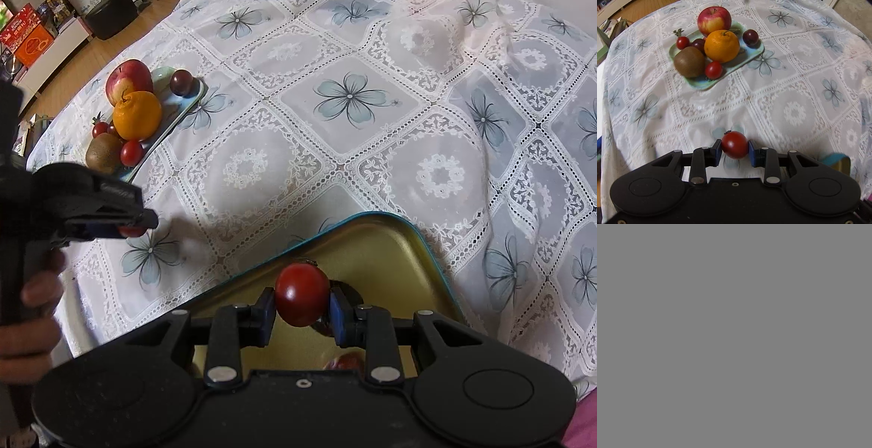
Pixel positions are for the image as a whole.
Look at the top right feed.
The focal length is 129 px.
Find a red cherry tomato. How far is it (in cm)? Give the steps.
Position in the image: (735, 144)
Opposite edges: (734, 159), (735, 131)
Span in pixels = sqrt((735 - 734)^2 + (159 - 131)^2) = 28 px
Actual span: about 3.2 cm
Distance from the camera = focal length * actual span / span in pixels = 129 * 3.2 / 28 = 14.7 cm
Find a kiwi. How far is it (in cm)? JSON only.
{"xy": [689, 62], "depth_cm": 20.2}
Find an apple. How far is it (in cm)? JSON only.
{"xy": [714, 19], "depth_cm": 19.8}
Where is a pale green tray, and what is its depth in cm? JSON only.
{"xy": [752, 55], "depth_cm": 25.7}
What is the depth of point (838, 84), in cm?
25.0
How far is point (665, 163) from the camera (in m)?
0.079
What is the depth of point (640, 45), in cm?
26.7
